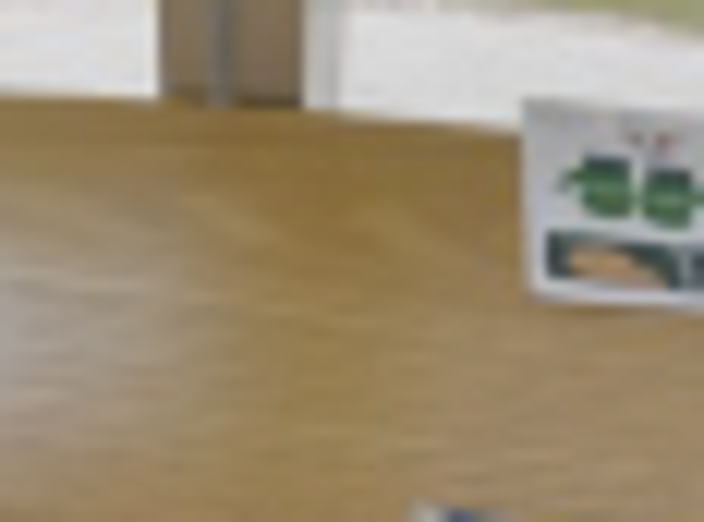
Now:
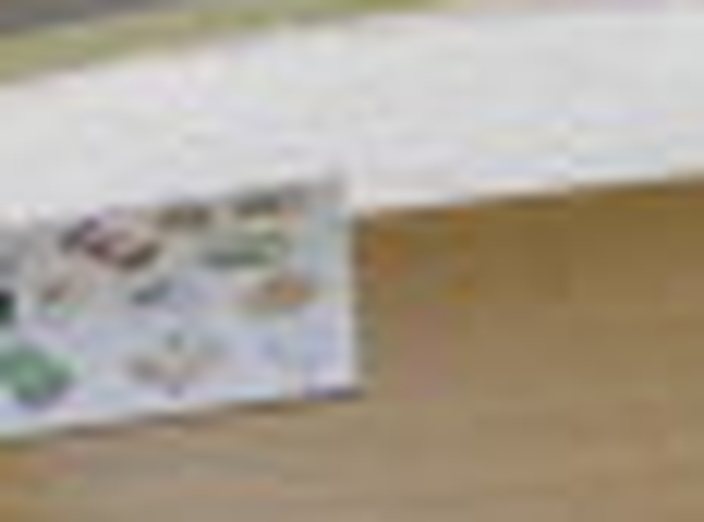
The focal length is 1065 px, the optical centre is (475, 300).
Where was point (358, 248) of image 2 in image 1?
out of view
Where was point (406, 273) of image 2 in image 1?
out of view
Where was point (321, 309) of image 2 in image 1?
out of view
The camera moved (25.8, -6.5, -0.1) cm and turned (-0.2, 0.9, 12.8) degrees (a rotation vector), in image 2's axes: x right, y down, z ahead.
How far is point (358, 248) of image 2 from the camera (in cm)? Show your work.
In image 1: out of view, so can't triangulate
Estimated depth ≈ 42.4 cm
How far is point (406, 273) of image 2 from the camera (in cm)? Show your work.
In image 1: out of view, so can't triangulate
Estimated depth ≈ 40.8 cm
